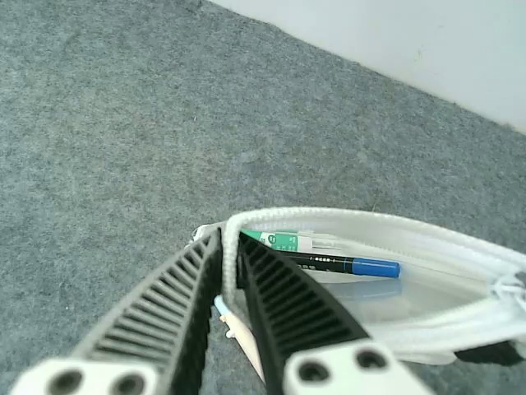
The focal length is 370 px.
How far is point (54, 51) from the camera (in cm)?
38.0
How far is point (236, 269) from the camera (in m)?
0.131
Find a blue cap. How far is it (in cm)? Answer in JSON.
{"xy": [375, 269], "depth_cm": 16.7}
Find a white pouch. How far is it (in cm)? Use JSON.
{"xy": [461, 298], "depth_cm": 16.2}
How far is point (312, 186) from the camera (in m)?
0.370
